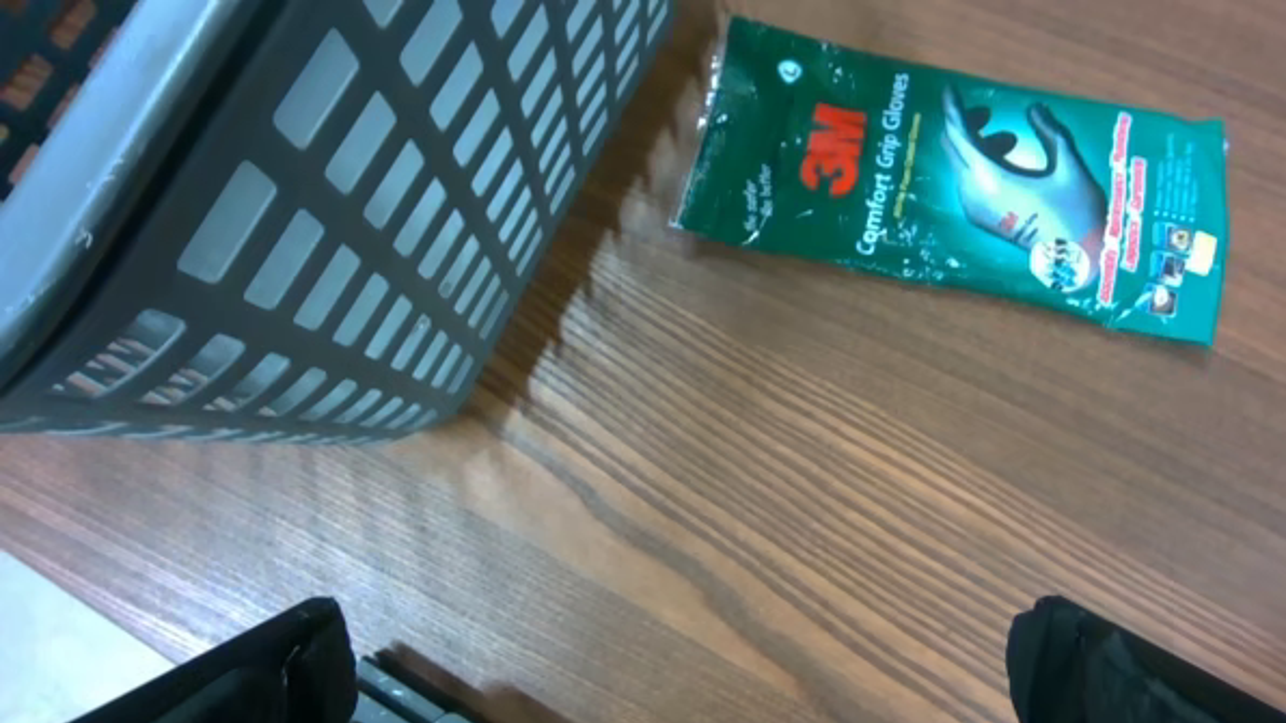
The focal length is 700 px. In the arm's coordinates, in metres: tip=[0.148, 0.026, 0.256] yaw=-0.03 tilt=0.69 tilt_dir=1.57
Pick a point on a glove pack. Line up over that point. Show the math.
Glove pack: pixel (963, 184)
Where the gripper would land: (703, 580)
Gap right in the picture ≈ 0.142 m
Gap up in the picture ≈ 0.209 m
Picture right, in the arm's axes = (cos(yaw), sin(yaw)) = (cos(-0.03), sin(-0.03)) = (1.000, -0.030)
Picture up, in the arm's axes = (-sin(yaw), cos(yaw)) = (0.030, 1.000)
Move = gap right × picture right + gap up × picture up = 0.142 × (1.000, -0.030) + 0.209 × (0.030, 1.000) = (0.148, 0.205) m
New position = tip + move = (0.148, 0.026) + (0.148, 0.205) = (0.296, 0.231) m
Distance to move = √(0.148² + 0.205²) = 0.253 m
Already lined up (within 0.02 m)? 0.253 ≥ 0.02, so no
